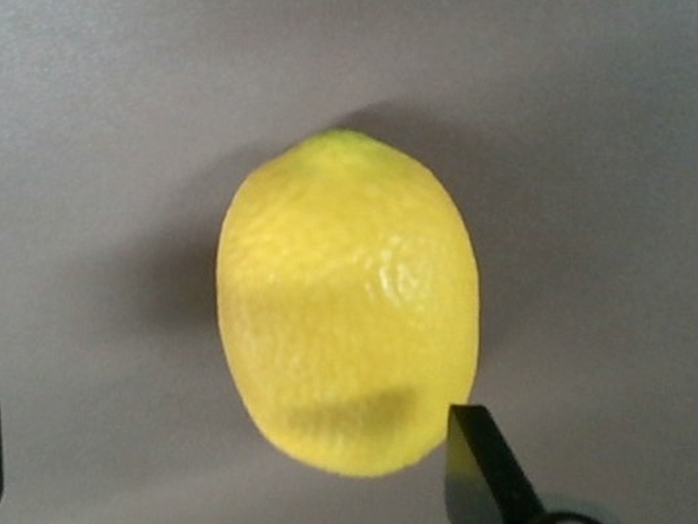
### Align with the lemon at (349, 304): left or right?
Horizontally, the lemon at (349, 304) is offset from the gripper to the right.

